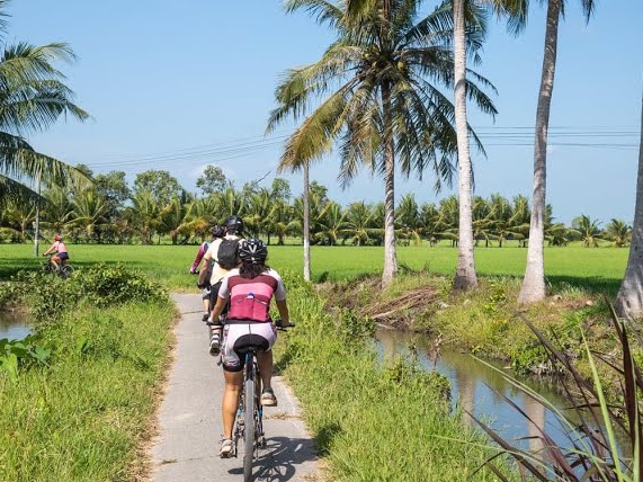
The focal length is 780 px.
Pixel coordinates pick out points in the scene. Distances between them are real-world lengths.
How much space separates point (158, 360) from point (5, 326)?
387 inches

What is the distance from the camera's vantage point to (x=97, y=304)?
1619 centimetres

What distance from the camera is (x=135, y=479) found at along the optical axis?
5463 millimetres

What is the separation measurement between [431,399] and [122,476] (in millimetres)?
3204

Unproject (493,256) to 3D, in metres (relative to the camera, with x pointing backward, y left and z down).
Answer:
(-43.54, -9.21, 0.76)

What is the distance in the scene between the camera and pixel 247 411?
5.19 metres

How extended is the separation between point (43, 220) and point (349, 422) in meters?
55.5

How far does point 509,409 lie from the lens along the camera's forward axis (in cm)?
943

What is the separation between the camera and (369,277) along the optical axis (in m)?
23.3

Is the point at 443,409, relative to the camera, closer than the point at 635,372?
No

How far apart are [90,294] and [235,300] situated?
11847 mm

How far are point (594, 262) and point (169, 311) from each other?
2442 cm

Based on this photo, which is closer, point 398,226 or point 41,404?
point 41,404

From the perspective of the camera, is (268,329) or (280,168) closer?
(268,329)

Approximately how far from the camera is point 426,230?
73470mm

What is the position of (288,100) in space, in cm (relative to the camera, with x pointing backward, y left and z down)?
(-2113, 90, -383)

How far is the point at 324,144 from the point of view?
67.9 feet

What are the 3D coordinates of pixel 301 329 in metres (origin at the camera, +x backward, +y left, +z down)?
(-12.33, 0.34, 1.36)

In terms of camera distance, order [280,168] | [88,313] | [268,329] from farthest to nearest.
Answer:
[280,168]
[88,313]
[268,329]

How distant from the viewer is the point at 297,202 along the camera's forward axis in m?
67.2

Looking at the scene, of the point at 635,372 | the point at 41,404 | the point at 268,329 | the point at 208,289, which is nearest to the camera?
the point at 635,372

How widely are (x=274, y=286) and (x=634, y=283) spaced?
8.52m

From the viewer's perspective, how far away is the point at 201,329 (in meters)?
14.1
